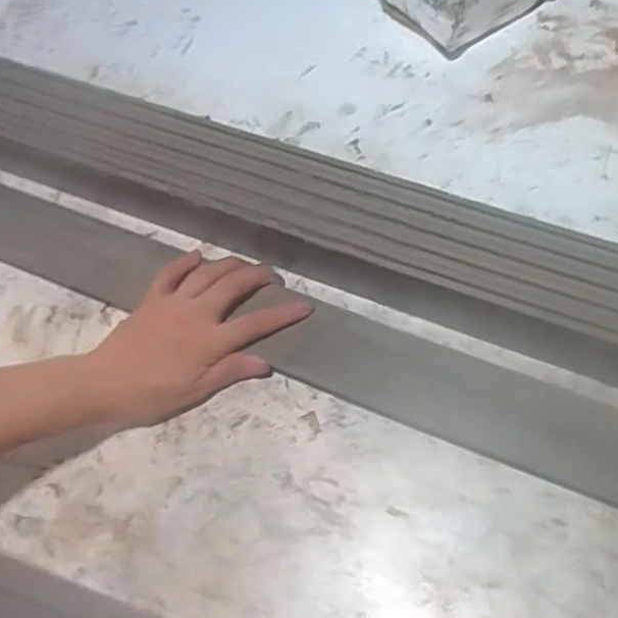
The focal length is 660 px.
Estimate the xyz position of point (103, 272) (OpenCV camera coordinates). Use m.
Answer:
(-0.165, -0.031, 0.562)

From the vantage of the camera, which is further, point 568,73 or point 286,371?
point 568,73

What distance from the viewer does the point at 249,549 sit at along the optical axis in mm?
443

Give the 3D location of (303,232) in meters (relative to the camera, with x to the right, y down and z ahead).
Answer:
(-0.001, -0.058, 0.492)

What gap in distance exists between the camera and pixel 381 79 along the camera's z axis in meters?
0.63

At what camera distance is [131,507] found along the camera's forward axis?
46.9 cm

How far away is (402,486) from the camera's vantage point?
0.45 m

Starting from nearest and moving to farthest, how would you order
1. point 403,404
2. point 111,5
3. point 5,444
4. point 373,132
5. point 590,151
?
point 5,444, point 403,404, point 590,151, point 373,132, point 111,5

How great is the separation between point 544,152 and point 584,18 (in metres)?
0.19

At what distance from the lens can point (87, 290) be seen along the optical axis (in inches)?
21.99

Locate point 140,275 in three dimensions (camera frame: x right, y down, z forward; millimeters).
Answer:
(-133, -28, 549)

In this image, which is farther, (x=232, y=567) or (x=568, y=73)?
(x=568, y=73)

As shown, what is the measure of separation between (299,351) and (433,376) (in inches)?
4.00

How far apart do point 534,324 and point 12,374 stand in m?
0.36

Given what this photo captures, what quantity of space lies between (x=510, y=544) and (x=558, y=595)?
0.131ft

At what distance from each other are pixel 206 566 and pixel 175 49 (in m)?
0.52

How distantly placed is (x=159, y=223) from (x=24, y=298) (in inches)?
4.81

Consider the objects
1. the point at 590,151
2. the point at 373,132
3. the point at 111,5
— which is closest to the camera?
the point at 590,151

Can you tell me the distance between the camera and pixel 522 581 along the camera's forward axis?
404 mm

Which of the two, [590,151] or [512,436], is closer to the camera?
[512,436]

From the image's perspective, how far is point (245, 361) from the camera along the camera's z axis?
488mm

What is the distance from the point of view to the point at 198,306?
493mm

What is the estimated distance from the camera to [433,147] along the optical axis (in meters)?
0.58
